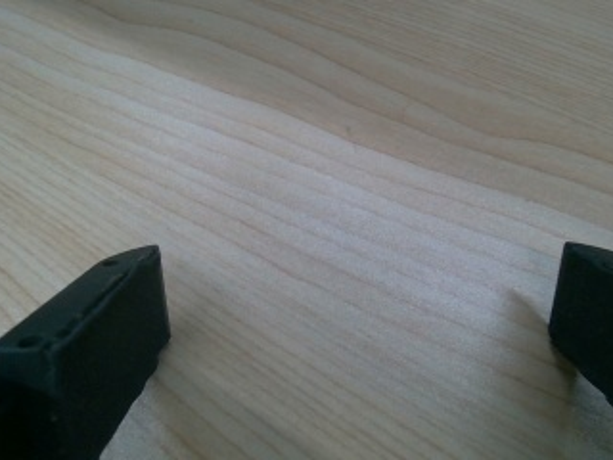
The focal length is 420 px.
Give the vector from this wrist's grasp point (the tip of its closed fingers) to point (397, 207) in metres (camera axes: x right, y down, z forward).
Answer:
(0.012, -0.013, 0.003)

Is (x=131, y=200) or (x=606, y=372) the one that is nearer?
(x=606, y=372)

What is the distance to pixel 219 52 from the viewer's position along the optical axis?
14.5cm

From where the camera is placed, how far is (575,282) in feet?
0.25

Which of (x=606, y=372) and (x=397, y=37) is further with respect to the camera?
(x=397, y=37)

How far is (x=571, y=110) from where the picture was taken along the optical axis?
12.9 cm

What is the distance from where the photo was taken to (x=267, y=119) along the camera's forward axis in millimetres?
131

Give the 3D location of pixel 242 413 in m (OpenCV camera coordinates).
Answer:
(-0.014, 0.041, 0.093)

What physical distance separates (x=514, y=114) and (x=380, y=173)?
1.95 inches

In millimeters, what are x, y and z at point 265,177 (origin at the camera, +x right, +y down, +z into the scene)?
(-12, -15, 121)

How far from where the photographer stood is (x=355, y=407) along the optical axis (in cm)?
9.2

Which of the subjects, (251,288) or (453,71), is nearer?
(251,288)

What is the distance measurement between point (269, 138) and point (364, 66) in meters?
0.04

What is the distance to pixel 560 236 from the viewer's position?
4.30 inches

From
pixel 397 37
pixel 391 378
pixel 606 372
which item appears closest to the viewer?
pixel 606 372

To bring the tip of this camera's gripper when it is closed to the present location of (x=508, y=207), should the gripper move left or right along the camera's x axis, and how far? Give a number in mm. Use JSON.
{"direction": "right", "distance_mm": 43}

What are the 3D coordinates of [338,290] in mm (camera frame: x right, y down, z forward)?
(8, 15, 105)

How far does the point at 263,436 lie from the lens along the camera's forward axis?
0.09 meters

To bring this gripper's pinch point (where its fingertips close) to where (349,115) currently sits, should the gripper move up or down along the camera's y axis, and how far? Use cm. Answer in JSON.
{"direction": "up", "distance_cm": 4.2}

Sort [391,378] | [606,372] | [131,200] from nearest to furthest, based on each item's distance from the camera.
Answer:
[606,372] < [391,378] < [131,200]

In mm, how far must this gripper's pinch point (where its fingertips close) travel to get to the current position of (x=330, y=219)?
11

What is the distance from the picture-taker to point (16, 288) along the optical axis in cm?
10.8

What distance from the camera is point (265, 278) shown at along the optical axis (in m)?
0.11

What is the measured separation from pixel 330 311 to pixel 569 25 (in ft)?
0.45

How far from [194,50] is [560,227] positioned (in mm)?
129

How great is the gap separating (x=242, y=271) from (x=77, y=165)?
0.201 ft
